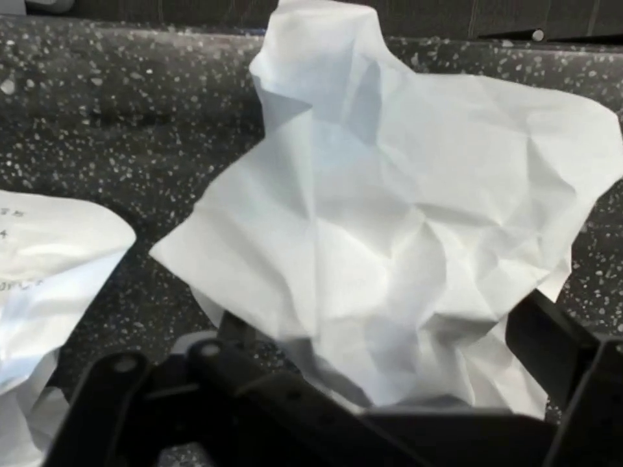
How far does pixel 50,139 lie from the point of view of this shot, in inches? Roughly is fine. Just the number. 7
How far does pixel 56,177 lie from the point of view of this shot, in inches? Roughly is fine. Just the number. 7
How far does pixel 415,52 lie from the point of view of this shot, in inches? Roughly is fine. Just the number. 7
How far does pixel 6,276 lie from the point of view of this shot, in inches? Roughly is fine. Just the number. 7
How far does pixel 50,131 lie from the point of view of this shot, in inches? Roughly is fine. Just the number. 7
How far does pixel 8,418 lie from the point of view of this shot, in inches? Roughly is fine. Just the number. 6
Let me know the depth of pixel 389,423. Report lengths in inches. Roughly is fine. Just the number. 3
